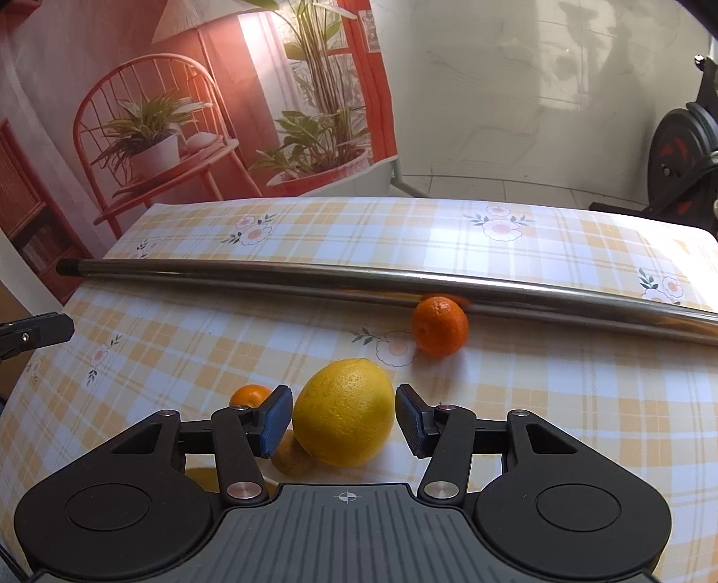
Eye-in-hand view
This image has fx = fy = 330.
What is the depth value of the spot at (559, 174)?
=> 1.054 m
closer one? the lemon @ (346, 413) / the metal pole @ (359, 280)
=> the lemon
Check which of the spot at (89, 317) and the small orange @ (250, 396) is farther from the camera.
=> the spot at (89, 317)
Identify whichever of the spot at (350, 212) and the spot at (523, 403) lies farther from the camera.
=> the spot at (350, 212)
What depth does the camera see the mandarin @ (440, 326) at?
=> 0.205 m
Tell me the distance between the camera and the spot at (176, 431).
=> 0.077 m
